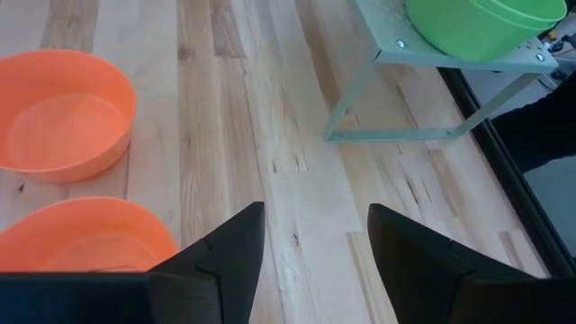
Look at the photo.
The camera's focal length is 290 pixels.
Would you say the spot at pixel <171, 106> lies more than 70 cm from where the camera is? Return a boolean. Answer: false
